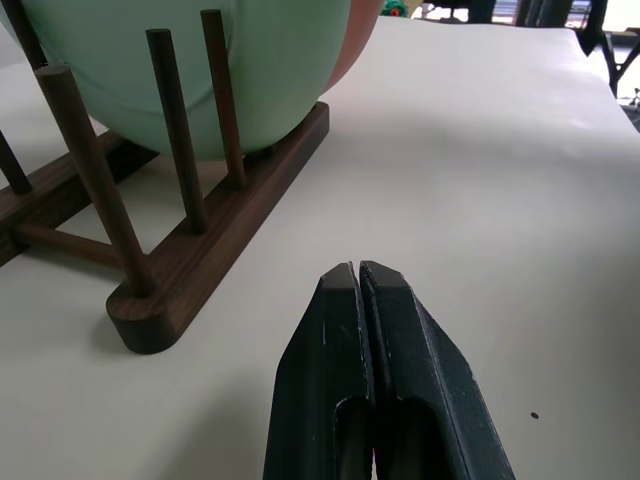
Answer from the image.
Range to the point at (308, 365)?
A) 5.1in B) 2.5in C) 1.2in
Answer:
B
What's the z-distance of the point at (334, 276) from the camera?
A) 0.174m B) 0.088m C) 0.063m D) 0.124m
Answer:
B
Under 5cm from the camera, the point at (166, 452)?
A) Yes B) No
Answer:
B
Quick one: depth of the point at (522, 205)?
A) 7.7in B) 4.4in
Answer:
A
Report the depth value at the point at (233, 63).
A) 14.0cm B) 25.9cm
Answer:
A
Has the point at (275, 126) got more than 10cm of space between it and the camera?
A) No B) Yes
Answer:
B
